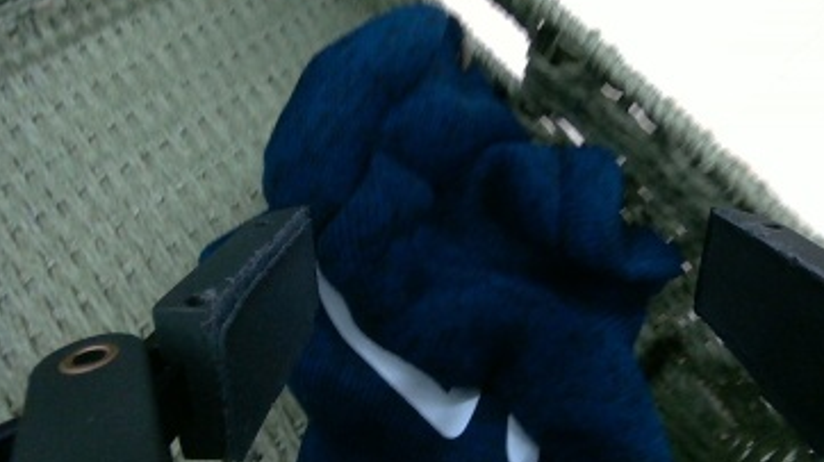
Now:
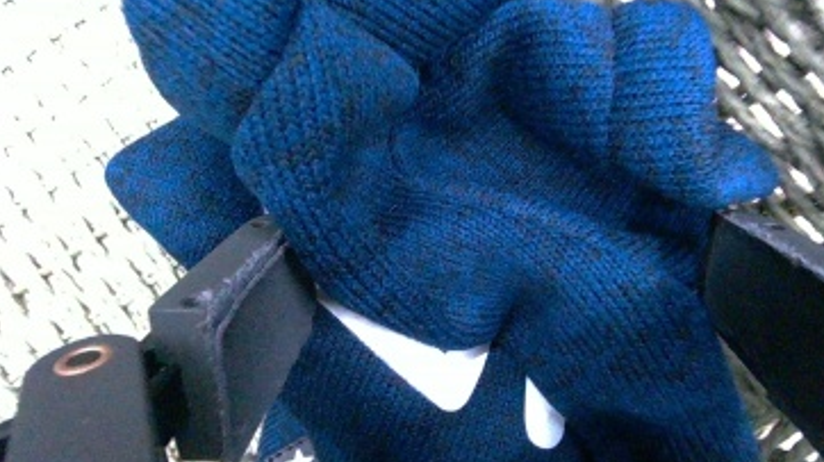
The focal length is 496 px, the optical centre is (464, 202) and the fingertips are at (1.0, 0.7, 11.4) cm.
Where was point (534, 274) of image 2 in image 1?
[511, 327]
